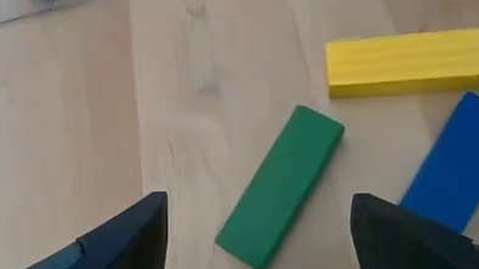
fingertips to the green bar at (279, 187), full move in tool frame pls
0.012 m to the right; 0.020 m down; 0.059 m forward
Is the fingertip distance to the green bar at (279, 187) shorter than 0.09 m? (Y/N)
Y
